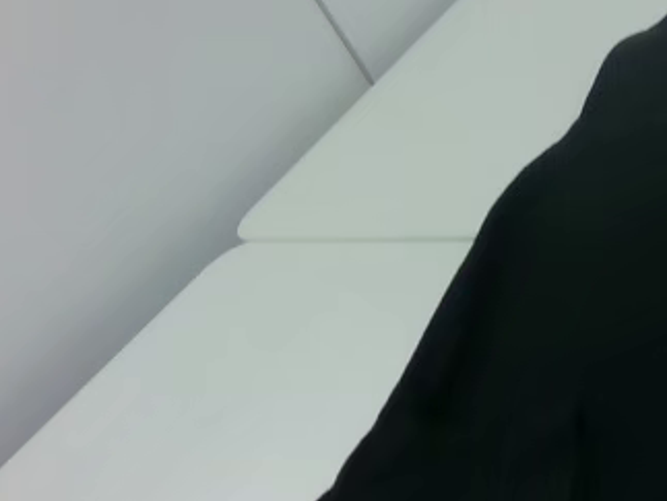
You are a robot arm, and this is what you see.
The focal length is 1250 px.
camera-nearest of pixel (x=362, y=398) and pixel (x=219, y=71) ... pixel (x=362, y=398)
pixel (x=573, y=236) camera distance ... 545 mm
depth reading for pixel (x=436, y=190) ... 686 mm
distance between pixel (x=38, y=254) and pixel (x=401, y=130) ... 246 mm
viewer distance to pixel (x=401, y=130) ... 791 mm
sensor-to-pixel (x=500, y=23) distance ... 839 mm
